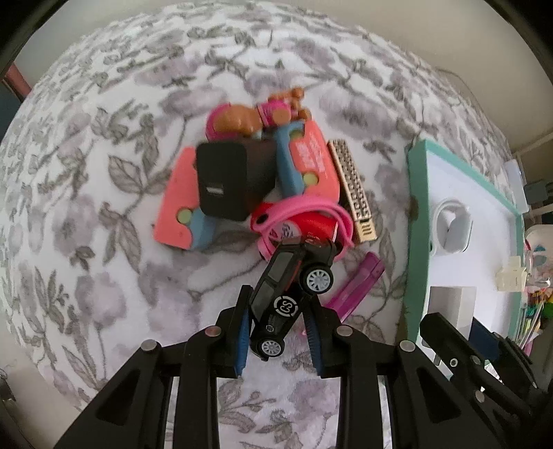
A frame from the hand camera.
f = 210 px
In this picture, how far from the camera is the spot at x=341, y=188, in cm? 14.7 cm
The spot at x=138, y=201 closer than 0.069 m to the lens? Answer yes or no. no
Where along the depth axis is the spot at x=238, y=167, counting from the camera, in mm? 99 mm
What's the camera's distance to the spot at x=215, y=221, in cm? 13.6 cm
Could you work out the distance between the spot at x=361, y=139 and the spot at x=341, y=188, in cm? 7.1 cm
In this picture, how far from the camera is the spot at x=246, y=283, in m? 0.146 m
